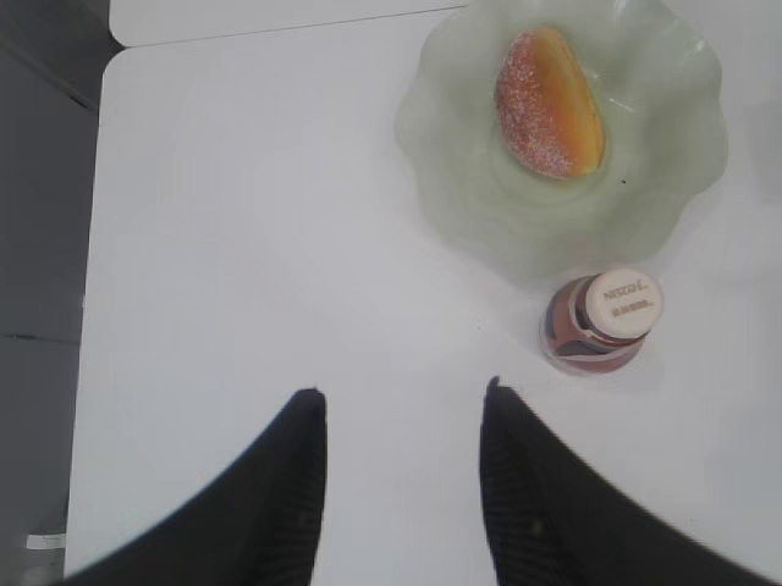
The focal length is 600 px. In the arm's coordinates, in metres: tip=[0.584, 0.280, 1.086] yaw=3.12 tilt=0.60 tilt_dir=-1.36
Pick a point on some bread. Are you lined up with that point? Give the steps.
Bread: at (546, 109)
Going straight down, the gripper lands at: (465, 410)
Gap right in the image: about 0.061 m
Gap up in the image: about 0.197 m
Image right, in the arm's axes = (cos(yaw), sin(yaw)) = (cos(3.12), sin(3.12)) = (-1.000, 0.022)
Image up, in the arm's axes = (-sin(yaw), cos(yaw)) = (-0.022, -1.000)
Move = gap right * image right + gap up * image up = 0.061 * (-1.000, 0.022) + 0.197 * (-0.022, -1.000) = (-0.065, -0.196) m
Goal = tip + move = (0.584, 0.280) + (-0.065, -0.196) = (0.519, 0.084) m
Length of the move = sqrt((-0.065)^2 + (-0.196)^2) = 0.206 m
Lined up (within 0.02 m)? 0.206 >= 0.02, so no
